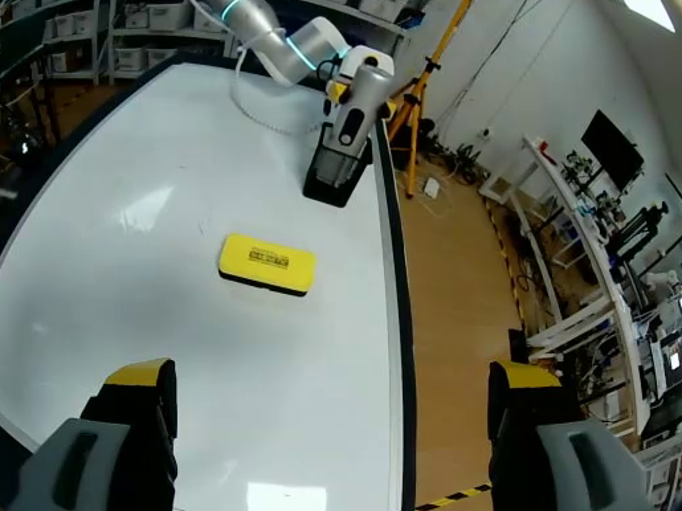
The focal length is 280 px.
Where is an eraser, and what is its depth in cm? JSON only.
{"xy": [266, 262], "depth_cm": 30.9}
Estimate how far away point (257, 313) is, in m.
0.297
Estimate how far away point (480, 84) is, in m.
2.050
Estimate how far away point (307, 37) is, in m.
0.422
